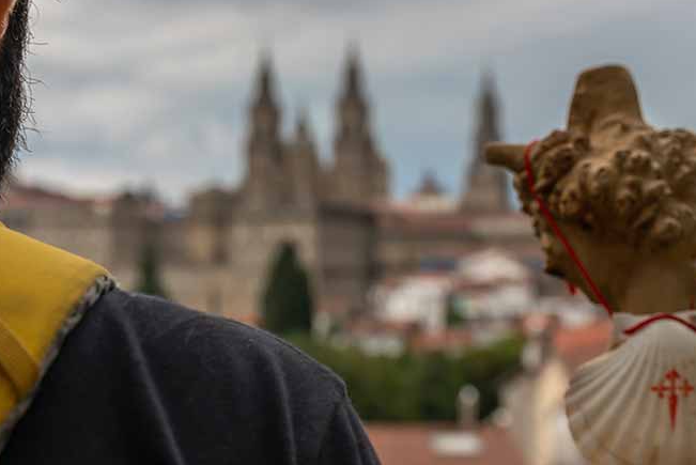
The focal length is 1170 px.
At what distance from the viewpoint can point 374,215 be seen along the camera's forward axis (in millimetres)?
70345

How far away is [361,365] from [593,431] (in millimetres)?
30457

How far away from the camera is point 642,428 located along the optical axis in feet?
4.55

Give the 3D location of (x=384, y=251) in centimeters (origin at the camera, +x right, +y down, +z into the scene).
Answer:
(216, 115, 7069)

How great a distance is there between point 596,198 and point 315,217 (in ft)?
202

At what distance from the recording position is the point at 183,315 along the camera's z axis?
0.82 metres

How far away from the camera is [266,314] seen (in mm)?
48470

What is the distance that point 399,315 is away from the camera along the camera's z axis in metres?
55.3

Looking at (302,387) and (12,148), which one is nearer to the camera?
(302,387)

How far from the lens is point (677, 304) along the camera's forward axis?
1.45 metres

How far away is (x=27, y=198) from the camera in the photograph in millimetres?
67042

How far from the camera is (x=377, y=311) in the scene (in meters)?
59.4

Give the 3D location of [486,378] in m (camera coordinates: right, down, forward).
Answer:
(3.84, 4.06, 32.93)

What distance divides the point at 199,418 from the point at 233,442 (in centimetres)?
3

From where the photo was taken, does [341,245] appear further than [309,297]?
Yes

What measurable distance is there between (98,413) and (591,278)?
847mm

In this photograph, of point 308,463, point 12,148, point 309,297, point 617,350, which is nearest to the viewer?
point 308,463

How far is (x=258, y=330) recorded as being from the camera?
841mm

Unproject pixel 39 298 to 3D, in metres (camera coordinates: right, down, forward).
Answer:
(-0.20, 0.04, 0.74)

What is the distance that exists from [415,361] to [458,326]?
1830 centimetres

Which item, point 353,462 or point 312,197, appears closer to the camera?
point 353,462

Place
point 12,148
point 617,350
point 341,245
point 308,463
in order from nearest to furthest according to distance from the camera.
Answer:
1. point 308,463
2. point 12,148
3. point 617,350
4. point 341,245

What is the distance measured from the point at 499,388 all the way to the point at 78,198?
4136cm
